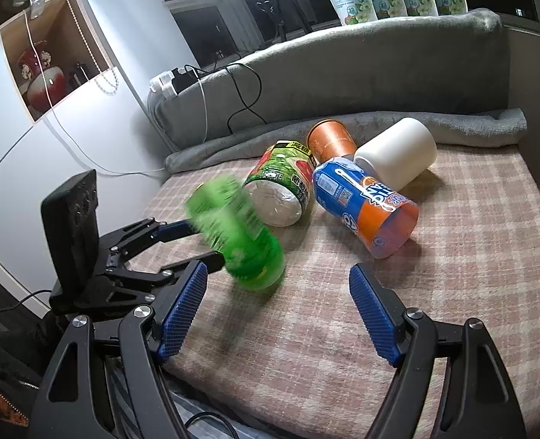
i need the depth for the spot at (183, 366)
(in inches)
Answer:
8.4
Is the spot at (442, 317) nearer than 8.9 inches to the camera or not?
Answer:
Yes
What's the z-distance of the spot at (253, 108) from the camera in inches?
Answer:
17.2
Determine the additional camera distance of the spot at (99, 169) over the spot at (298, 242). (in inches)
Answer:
8.3
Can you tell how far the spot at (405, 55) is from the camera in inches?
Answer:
9.5
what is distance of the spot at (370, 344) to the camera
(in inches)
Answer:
6.4
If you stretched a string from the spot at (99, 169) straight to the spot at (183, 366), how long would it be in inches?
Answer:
21.1
